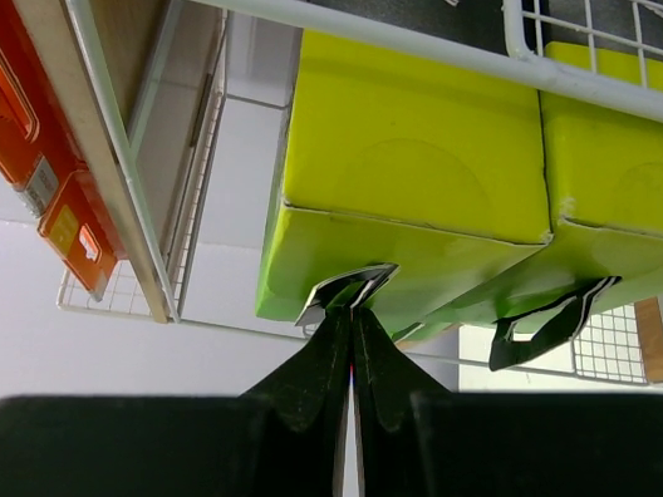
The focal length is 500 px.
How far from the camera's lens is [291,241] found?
10.3 centimetres

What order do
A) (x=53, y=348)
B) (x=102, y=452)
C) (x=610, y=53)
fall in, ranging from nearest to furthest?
(x=102, y=452) → (x=610, y=53) → (x=53, y=348)

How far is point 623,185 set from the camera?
97 millimetres

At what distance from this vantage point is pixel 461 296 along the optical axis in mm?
141

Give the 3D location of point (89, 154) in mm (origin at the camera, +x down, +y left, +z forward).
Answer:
(-26, 66, 138)

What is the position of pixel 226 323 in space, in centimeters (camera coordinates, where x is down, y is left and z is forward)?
(11.6, 16.3, 77.9)

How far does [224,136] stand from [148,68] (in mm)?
357

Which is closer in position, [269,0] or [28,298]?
[269,0]

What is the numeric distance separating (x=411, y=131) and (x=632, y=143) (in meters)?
0.05

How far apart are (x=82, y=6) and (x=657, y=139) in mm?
116

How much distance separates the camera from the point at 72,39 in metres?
0.10

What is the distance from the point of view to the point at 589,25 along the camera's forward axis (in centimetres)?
10.4

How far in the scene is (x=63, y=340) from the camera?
28.30 inches

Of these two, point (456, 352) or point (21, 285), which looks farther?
point (456, 352)

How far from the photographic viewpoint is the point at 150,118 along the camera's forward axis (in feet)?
0.54

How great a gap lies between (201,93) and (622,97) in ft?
0.82

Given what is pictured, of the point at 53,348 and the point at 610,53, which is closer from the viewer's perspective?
the point at 610,53

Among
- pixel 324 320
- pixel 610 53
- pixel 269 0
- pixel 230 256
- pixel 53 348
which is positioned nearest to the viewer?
pixel 269 0

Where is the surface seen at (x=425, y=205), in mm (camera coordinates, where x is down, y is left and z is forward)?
(-8, -18, 92)

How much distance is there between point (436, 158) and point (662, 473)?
0.240 ft

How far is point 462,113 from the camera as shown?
99mm

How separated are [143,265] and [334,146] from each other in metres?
0.16

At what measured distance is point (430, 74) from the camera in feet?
0.33
